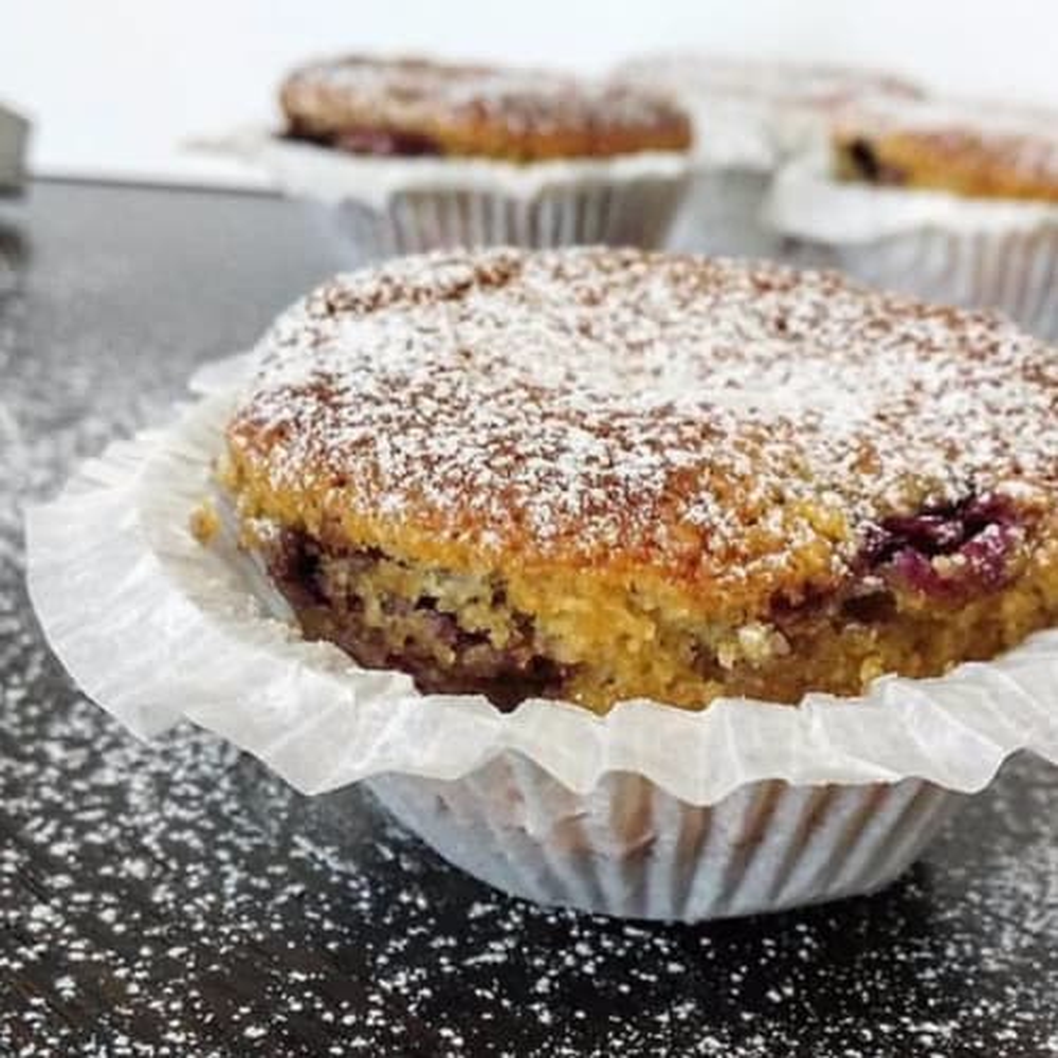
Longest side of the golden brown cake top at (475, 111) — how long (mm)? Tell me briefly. I'd put the golden brown cake top at (475, 111) at 63 millimeters.
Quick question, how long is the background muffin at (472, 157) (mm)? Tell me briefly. 69 millimeters end to end.
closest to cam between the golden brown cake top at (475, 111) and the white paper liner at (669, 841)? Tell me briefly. Closer: the white paper liner
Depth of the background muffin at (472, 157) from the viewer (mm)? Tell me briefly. Depth: 479 millimeters.
